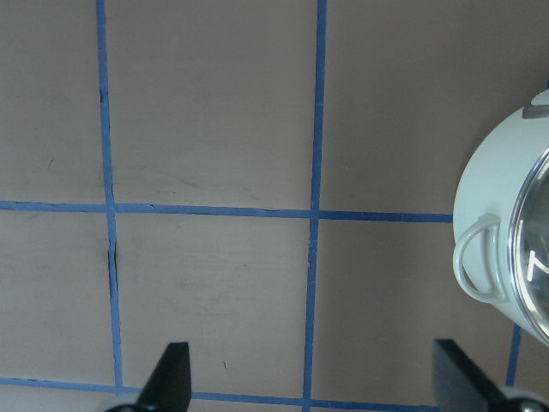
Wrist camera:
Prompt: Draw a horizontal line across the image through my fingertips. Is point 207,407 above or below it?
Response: below

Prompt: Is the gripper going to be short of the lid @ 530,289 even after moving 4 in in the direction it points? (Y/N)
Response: Y

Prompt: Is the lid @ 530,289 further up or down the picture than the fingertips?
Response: up

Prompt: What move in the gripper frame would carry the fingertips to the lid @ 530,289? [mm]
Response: 195 mm right, then 27 mm down, then 161 mm forward

